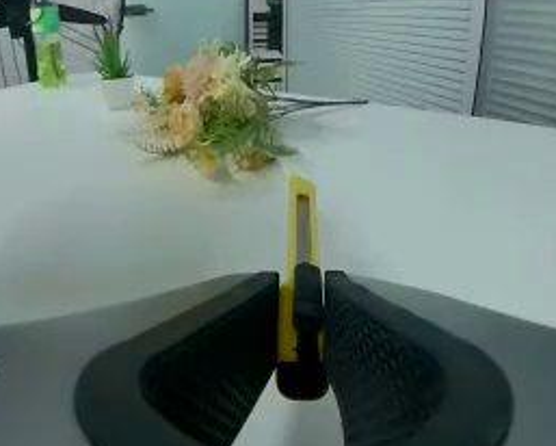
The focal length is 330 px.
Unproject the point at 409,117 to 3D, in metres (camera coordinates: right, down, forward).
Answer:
(0.179, -0.134, 0.402)

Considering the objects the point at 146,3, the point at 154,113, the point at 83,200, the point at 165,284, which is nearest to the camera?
the point at 165,284

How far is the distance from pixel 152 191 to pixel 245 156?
3.22 inches

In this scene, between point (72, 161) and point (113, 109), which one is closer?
point (72, 161)

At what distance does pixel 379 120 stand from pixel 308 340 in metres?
0.356

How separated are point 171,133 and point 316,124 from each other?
0.174 metres

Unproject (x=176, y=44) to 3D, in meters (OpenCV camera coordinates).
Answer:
(-0.735, -1.185, 1.976)

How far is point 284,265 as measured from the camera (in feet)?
0.615

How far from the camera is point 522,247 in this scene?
17.9cm

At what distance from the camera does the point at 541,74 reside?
1.406 feet

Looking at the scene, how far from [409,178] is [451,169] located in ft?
0.150

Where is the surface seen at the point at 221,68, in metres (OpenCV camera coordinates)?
(-0.060, -0.154, 0.305)

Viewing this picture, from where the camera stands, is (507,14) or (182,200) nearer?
(182,200)

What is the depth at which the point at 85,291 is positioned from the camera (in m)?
0.166

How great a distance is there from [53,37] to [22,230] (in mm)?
580

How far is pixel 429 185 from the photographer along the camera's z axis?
25.1 centimetres

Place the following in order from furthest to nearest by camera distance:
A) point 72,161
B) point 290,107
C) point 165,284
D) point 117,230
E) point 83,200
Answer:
point 290,107, point 72,161, point 83,200, point 117,230, point 165,284

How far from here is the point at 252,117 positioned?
315mm

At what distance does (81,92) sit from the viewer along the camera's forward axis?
0.561 metres

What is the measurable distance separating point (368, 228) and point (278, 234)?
0.190 feet

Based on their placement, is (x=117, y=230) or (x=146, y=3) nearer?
(x=117, y=230)

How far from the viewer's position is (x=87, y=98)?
50.9cm

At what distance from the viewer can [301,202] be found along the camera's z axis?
0.139 metres
